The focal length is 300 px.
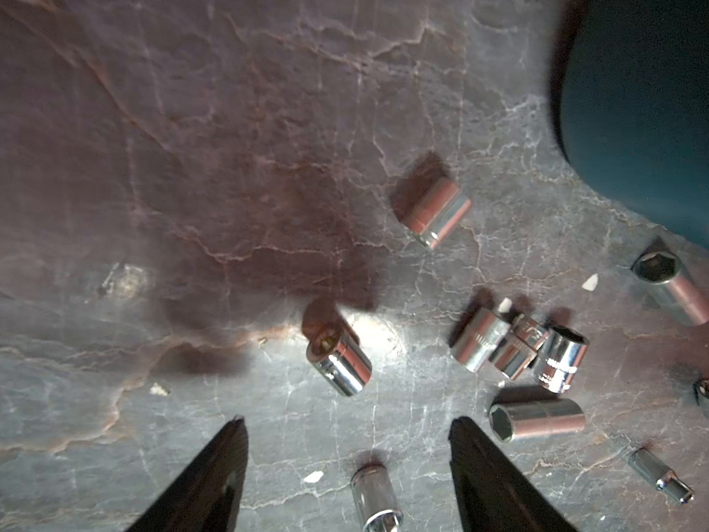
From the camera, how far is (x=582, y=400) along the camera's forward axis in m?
0.179

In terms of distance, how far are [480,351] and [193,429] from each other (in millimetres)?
118

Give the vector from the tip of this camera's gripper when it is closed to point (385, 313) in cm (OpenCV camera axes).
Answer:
(1.4, -3.2, 2.6)

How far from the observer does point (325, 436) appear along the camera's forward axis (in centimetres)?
13.4

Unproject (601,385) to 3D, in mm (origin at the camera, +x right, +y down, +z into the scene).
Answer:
(146, 66, 180)

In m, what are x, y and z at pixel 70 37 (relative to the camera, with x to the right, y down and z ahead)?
(-0.069, -0.052, 0.070)

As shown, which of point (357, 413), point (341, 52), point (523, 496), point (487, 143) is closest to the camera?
point (523, 496)

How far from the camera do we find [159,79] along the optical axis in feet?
0.254

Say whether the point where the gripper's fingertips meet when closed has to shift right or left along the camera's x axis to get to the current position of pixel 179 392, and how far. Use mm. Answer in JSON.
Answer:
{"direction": "left", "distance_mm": 62}

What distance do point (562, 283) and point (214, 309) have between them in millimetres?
151

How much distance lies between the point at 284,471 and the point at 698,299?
0.210 meters

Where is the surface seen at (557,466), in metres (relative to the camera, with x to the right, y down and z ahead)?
(0.131, 0.121, 0.196)

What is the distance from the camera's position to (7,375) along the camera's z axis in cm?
9.1

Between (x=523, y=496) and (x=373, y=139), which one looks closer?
(x=523, y=496)

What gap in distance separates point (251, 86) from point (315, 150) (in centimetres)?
2.4

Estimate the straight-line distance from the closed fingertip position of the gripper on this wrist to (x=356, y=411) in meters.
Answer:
0.040

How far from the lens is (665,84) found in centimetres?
7.1

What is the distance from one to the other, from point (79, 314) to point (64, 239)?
2.3cm

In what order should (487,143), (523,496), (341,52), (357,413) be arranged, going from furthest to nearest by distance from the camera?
(357,413)
(487,143)
(341,52)
(523,496)

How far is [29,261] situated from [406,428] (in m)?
0.154

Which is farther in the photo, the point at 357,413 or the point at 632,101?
the point at 357,413

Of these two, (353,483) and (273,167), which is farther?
(353,483)

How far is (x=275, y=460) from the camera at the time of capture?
13.1cm

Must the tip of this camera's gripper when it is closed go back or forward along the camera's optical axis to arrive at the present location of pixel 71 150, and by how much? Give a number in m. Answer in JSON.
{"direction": "back", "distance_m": 0.019}

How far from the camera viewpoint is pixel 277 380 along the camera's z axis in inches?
4.63

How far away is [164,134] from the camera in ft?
0.268

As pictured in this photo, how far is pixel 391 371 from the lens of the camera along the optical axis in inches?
5.21
